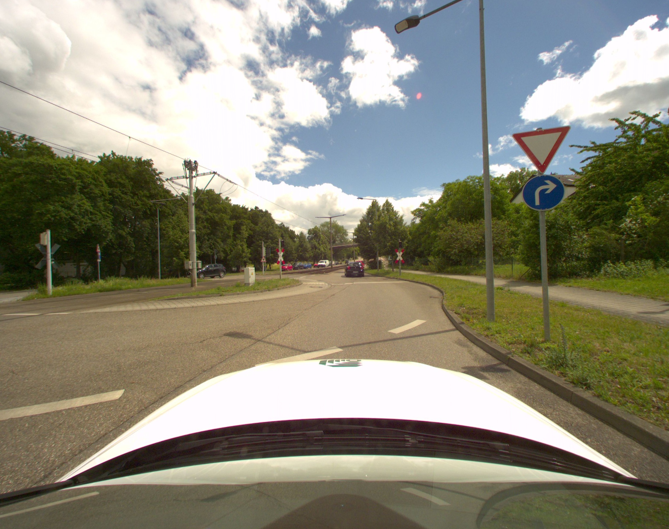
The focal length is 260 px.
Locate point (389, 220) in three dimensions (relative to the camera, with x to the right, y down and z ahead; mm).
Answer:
(5508, -4330, 25852)

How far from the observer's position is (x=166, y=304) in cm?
919

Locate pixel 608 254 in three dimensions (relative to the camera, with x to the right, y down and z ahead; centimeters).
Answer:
(1301, -47, 1212)

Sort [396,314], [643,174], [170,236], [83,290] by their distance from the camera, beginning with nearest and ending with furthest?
[396,314]
[83,290]
[643,174]
[170,236]

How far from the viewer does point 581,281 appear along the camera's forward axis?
11.0m

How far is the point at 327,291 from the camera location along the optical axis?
13.5 meters

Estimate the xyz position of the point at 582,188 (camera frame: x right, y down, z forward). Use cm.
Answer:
(1981, -596, 2037)

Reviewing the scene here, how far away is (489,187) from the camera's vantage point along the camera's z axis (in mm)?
6240

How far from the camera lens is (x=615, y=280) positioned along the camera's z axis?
9989 mm

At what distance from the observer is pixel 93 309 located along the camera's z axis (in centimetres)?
861

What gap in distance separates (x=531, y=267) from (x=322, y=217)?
41689 mm

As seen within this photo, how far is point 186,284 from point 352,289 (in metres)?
13.7

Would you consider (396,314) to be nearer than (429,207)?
Yes

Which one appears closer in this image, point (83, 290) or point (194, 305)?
point (194, 305)

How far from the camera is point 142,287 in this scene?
1690 centimetres

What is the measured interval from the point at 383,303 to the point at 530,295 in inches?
193

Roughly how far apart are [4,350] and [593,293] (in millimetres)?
15160

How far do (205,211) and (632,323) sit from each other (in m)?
46.2

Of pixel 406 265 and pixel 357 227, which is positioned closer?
pixel 406 265

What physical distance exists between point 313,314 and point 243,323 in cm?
202

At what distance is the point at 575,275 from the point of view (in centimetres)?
1219

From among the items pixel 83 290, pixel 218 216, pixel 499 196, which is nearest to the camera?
pixel 83 290

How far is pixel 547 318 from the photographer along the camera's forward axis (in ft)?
18.6
